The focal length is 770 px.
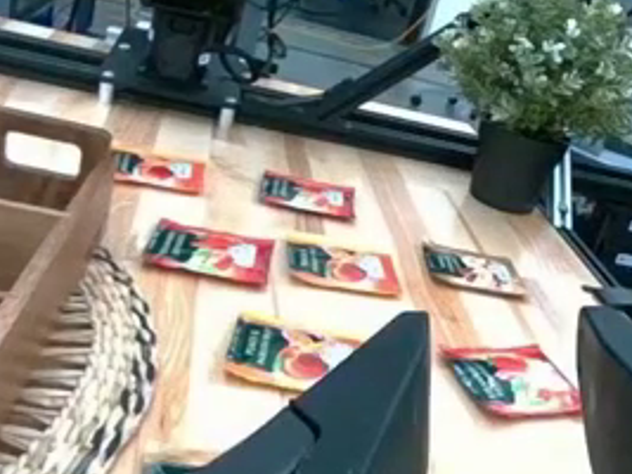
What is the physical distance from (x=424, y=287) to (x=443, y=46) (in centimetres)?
25.0

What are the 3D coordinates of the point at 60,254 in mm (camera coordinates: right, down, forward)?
(-113, 8, 370)

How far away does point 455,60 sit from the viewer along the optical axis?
0.651 meters

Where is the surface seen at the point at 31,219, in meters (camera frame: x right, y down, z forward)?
(-0.131, -0.009, 0.387)

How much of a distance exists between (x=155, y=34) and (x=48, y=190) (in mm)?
301

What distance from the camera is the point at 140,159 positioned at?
23.89 inches

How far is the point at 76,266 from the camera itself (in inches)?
16.33

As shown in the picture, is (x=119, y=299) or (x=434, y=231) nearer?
(x=119, y=299)

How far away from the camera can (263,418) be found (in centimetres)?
37.3

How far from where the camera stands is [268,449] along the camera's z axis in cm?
6.9

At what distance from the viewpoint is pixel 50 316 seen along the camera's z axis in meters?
0.375

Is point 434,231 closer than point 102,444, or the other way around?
point 102,444

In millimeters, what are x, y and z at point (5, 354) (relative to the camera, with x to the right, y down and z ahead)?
(-114, 44, 310)

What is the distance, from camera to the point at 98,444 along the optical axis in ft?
1.087

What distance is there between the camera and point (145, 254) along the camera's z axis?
0.481 meters

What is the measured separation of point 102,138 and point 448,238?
28.3 centimetres

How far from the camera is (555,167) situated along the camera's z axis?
68.7 cm

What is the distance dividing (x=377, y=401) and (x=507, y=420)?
1.170 ft

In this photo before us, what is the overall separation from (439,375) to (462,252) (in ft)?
0.567

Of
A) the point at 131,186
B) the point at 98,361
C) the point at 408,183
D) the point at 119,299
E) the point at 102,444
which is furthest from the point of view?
the point at 408,183

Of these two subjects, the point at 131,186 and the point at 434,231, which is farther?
the point at 434,231

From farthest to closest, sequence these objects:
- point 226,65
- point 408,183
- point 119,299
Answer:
point 226,65
point 408,183
point 119,299

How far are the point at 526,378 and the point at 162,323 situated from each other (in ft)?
0.686
